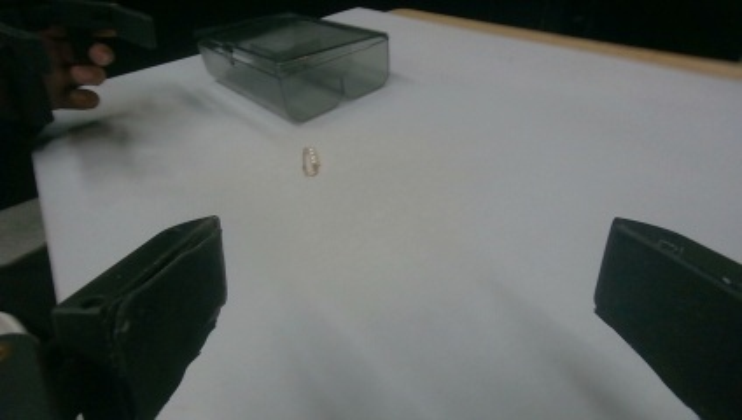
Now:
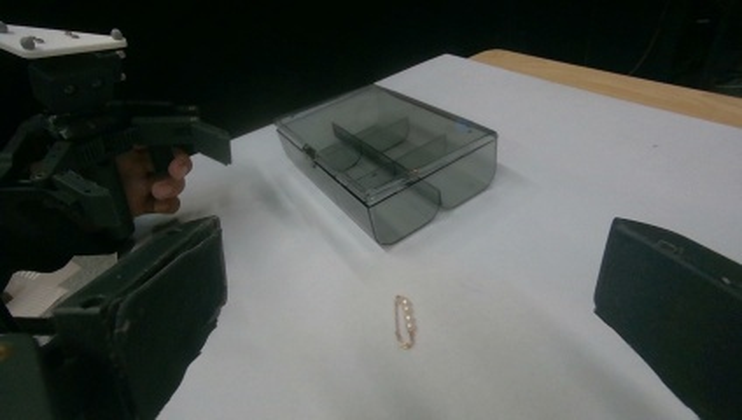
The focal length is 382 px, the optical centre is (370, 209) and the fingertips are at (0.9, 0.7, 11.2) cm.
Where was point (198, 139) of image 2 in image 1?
[118, 22]
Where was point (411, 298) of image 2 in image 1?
[317, 148]
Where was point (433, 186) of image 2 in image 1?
[335, 72]
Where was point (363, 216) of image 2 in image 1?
[275, 91]
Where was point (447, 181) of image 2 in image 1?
[348, 72]
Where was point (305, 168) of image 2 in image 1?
[225, 75]
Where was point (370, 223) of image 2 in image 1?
[281, 96]
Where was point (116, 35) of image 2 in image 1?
out of view
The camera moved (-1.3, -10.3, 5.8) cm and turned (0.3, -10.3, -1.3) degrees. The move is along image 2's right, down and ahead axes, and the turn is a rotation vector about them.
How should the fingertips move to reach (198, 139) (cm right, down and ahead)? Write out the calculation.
Same point in image 1: (118, 22)
Lens distortion: small
Without the rotation = (118, 22) rotated by (-0.3, 10.3, 1.3) degrees = (211, 37)
Parallax in y = 37 - 139 = -102 px
Pixels from centre = 37 - 209 = -172 px
Depth = (focal length · move down - pixels from centre · move ahead) / parallax = (382 · (-10.3) - (-172) · 5.8) / (-102) = (-3934.6 - (-997.6)) / (-102) = -2937 / (-102) = 28.8 cm
Right of the camera = (x - centre x) · depth / focal length = (198 - 370) · 28.8 / 382 = -13.0 cm
Down from the camera = (y - centre y) · depth / focal length = (139 - 209) · 28.8 / 382 = -5.3 cm
Offset = (right, down, depth) - fingertips = (-13.0, -5.3, 28.8) - (0.9, 0.7, 11.2) = (-13.9, -6.0, 17.6) cm
Would closing now pinch that exact spot? no
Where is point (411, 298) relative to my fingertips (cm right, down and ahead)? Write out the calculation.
Same point in image 1: (317, 148)
Lens distortion: small
Without the rotation = (317, 148) rotated by (-0.3, 10.3, 1.3) degrees = (387, 150)
Parallax in y = 150 - 298 = -148 px
Pixels from centre = 150 - 209 = -59 px
Depth = (focal length · move down - pixels from centre · move ahead) / parallax = (382 · (-10.3) - (-59) · 5.8) / (-148) = (-3934.6 - (-342.2)) / (-148) = -3592.4 / (-148) = 24.3 cm
Right of the camera = (x - centre x) · depth / focal length = (411 - 370) · 24.3 / 382 = 2.6 cm
Down from the camera = (y - centre y) · depth / focal length = (298 - 209) · 24.3 / 382 = 5.7 cm
Offset = (right, down, depth) - fingertips = (2.6, 5.7, 24.3) - (0.9, 0.7, 11.2) = (1.7, 5.0, 13.1) cm
Would closing now pinch that exact spot? no
